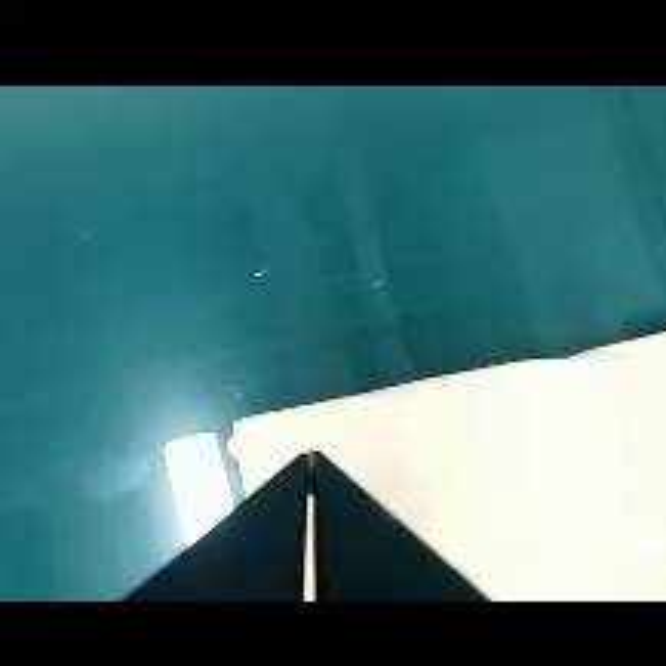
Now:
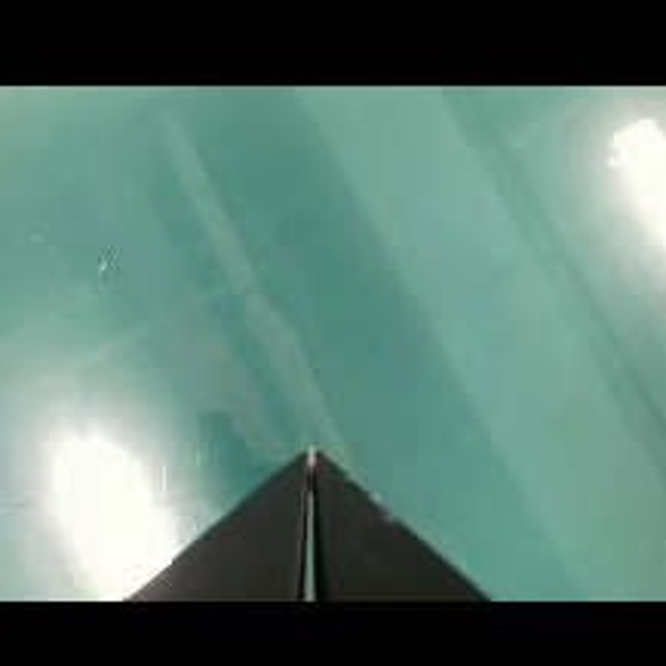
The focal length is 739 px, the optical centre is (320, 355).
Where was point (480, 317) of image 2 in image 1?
out of view
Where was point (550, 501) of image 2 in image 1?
out of view
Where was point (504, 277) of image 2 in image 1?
out of view
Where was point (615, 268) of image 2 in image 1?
out of view
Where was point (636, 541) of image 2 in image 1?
out of view
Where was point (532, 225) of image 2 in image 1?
out of view
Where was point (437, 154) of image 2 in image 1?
out of view
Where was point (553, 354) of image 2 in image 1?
out of view
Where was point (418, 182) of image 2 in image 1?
out of view
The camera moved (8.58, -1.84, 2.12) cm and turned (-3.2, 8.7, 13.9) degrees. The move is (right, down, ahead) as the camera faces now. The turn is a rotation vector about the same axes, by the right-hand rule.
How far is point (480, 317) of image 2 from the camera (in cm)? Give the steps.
Match in image 1: out of view, so can't triangulate
Depth by eye ≈ 47.5 cm
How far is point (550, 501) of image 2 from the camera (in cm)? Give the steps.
Match in image 1: out of view, so can't triangulate
Depth by eye ≈ 46.2 cm
